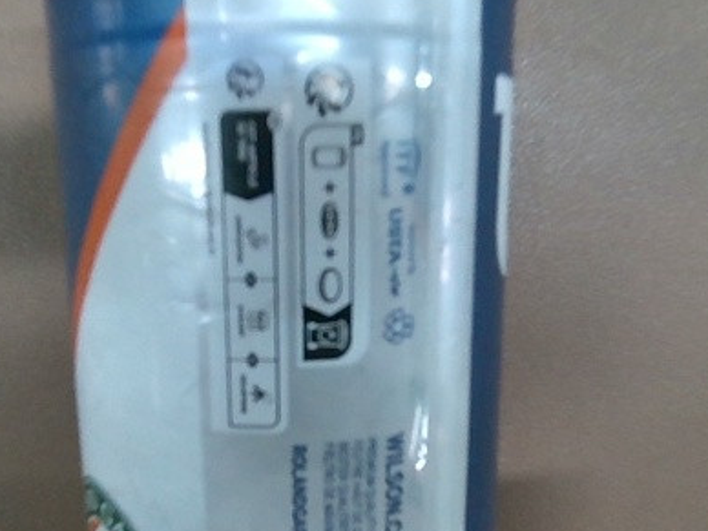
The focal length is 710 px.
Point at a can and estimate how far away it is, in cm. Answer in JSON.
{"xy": [283, 46], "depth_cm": 9.1}
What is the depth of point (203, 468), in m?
0.102
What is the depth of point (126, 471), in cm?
10.7
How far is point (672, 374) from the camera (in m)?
0.168
